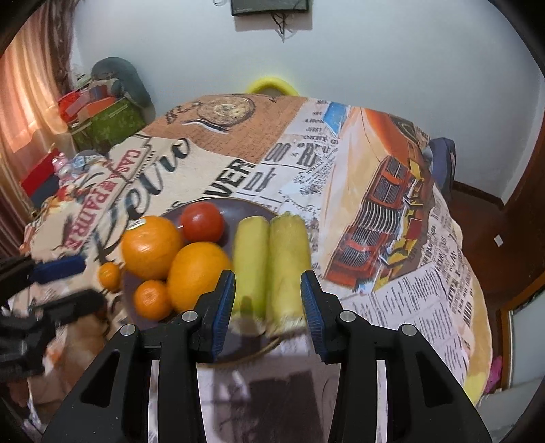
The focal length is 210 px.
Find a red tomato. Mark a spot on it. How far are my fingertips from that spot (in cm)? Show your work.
Where the fingertips would meet: at (267, 284), depth ≈ 12.9 cm
Red tomato: at (201, 220), depth ≈ 20.6 cm
Ahead = object depth - fingertip depth = 20.6 - 12.9 = 7.7 cm
Right of the fingertips ≈ -6.6 cm
Down from the fingertips ≈ -4.2 cm
Total distance = sqrt(ahead^2 + right^2 + down^2) = sqrt(7.7^2 + (-6.6)^2 + (-4.2)^2) = 11.0 cm
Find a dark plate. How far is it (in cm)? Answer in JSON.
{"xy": [239, 348], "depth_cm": 15.3}
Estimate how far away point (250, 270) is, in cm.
17.4
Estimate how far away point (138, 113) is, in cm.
121.0
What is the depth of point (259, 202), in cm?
27.7
